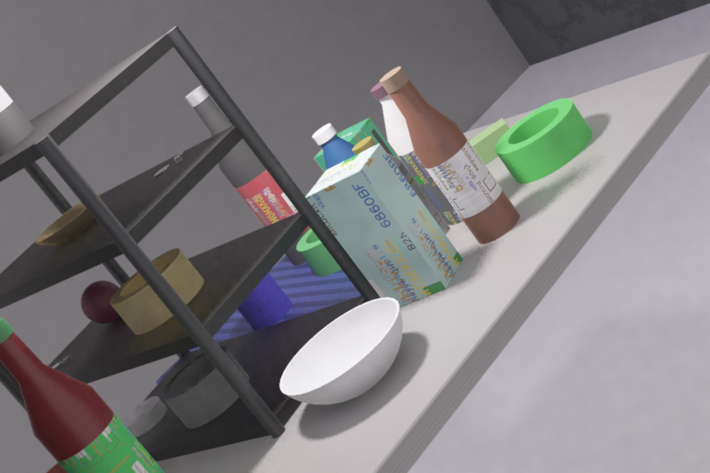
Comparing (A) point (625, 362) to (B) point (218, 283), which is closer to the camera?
(B) point (218, 283)

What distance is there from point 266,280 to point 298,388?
1.214ft

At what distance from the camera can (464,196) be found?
4.985 feet

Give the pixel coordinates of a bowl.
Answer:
(345, 352)

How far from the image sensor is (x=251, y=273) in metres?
1.486

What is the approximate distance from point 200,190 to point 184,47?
301.6 cm

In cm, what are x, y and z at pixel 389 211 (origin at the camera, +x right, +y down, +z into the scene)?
(3.9, -2.9, 147.2)

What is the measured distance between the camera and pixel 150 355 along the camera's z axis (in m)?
1.486

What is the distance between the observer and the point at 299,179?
4.721 meters

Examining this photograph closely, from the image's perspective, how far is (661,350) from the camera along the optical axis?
2.813m

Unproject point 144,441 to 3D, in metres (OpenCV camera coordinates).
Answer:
(-0.271, 0.264, 1.665)

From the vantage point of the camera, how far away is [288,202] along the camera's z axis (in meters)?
1.924

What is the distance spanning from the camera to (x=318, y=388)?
1355 mm

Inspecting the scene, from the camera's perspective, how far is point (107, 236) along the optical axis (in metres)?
1.441

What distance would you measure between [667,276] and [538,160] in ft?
5.177

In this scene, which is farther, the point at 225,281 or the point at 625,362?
the point at 625,362

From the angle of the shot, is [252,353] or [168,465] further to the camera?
[252,353]

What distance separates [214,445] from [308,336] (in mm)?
181
